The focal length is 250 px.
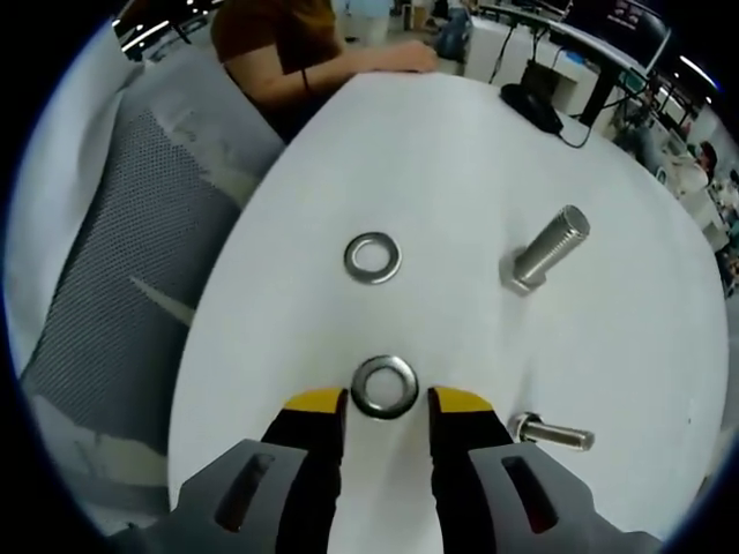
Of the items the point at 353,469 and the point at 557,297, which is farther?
the point at 557,297

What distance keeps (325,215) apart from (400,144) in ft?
0.34

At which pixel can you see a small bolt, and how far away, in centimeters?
[553, 434], 7.6 centimeters

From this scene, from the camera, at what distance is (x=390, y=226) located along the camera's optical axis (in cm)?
16.4

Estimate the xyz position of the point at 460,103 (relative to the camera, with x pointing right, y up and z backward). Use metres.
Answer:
(0.104, 0.228, -0.239)

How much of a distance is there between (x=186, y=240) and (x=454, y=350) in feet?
0.74

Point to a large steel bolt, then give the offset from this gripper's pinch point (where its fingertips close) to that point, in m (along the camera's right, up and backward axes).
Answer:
(545, 247), offset (0.082, 0.079, 0.020)

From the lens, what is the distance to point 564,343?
127 millimetres

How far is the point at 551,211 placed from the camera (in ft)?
0.55

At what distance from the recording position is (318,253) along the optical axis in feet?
0.52

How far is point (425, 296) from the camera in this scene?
144 millimetres

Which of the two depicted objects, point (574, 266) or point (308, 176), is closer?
point (574, 266)

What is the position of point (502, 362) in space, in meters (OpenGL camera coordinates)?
(0.073, -0.048, -0.126)

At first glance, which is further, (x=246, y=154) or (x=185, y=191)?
(x=246, y=154)

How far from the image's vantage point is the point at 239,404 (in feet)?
0.39

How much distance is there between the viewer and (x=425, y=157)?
0.19 m

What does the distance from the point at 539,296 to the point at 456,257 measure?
65 millimetres

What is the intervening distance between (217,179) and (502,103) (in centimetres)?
37.3

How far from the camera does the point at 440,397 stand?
0.09m
